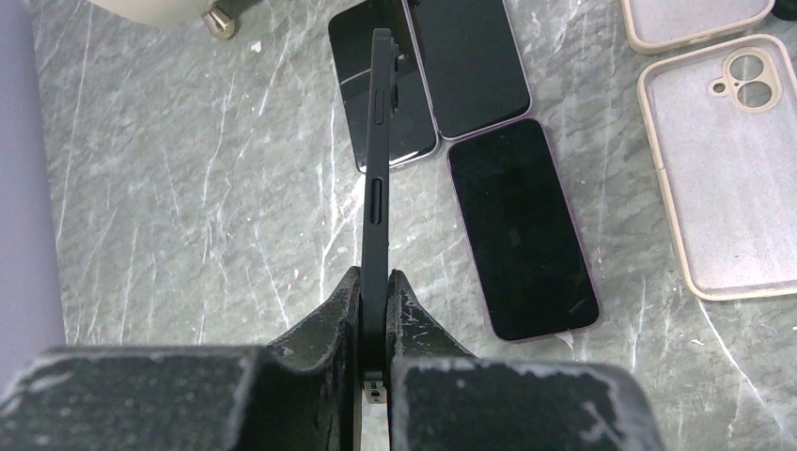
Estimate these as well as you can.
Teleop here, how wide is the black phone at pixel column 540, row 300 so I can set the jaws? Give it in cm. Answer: about 6.9 cm
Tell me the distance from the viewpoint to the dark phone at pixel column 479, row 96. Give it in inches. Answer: about 11.7 in
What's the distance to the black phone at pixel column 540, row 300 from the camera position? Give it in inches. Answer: about 10.6 in
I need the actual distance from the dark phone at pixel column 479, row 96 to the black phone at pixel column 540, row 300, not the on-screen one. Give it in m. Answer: about 0.151 m
